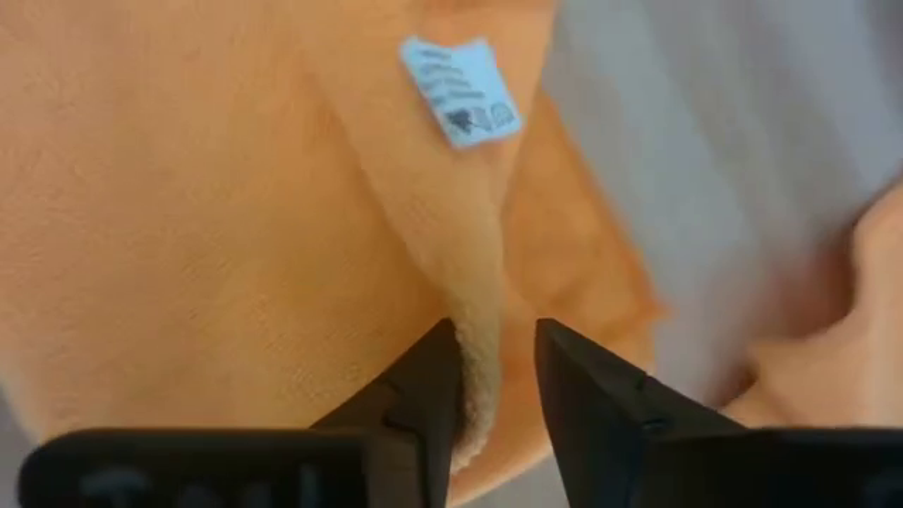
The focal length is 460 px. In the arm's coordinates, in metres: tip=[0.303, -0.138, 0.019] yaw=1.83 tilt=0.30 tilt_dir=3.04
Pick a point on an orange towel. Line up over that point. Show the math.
Orange towel: pixel (256, 225)
Spot straight below the gripper: (477, 310)
Error right in the image ≈ -0.062 m
Error up in the image ≈ 0.026 m
Image right, in the arm's axes = (cos(yaw), sin(yaw)) = (cos(1.83), sin(1.83)) = (-0.256, 0.967)
Image up, in the arm's axes = (-sin(yaw), cos(yaw)) = (-0.967, -0.256)
Move = error right × image right + error up × image up = -0.062 × (-0.256, 0.967) + 0.026 × (-0.967, -0.256) = (-0.009, -0.067) m
Target = tip + move = (0.303, -0.138) + (-0.009, -0.067) = (0.294, -0.205) m
Distance to move = √((-0.009)² + (-0.067)²) = 0.068 m
Already lined up (within 0.02 m)? 0.068 ≥ 0.02, so no
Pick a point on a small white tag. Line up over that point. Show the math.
Small white tag: pixel (456, 75)
Spot straight below the gripper: (477, 310)
Error right in the image ≈ -0.010 m
Error up in the image ≈ 0.062 m
Image right, in the arm's axes = (cos(yaw), sin(yaw)) = (cos(1.83), sin(1.83)) = (-0.256, 0.967)
Image up, in the arm's axes = (-sin(yaw), cos(yaw)) = (-0.967, -0.256)
Move = error right × image right + error up × image up = -0.010 × (-0.256, 0.967) + 0.062 × (-0.967, -0.256) = (-0.057, -0.026) m
Target = tip + move = (0.303, -0.138) + (-0.057, -0.026) = (0.246, -0.164) m
Distance to move = √((-0.057)² + (-0.026)²) = 0.063 m
Already lined up (within 0.02 m)? 0.063 ≥ 0.02, so no
